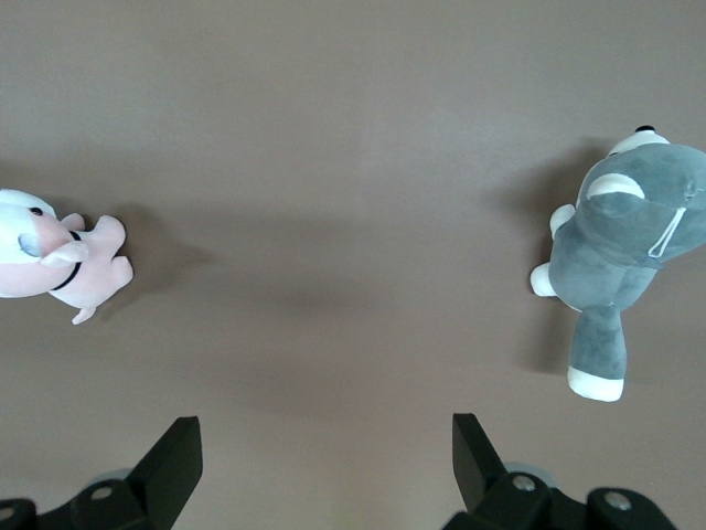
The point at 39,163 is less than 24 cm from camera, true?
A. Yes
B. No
B. No
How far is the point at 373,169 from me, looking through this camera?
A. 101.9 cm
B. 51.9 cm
B. 51.9 cm
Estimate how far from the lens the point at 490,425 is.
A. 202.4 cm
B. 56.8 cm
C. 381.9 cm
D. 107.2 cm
B. 56.8 cm
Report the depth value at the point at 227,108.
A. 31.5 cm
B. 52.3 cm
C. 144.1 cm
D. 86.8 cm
B. 52.3 cm
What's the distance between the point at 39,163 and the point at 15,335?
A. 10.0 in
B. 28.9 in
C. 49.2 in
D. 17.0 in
A. 10.0 in
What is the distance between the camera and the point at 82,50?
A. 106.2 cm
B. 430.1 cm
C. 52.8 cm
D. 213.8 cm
C. 52.8 cm
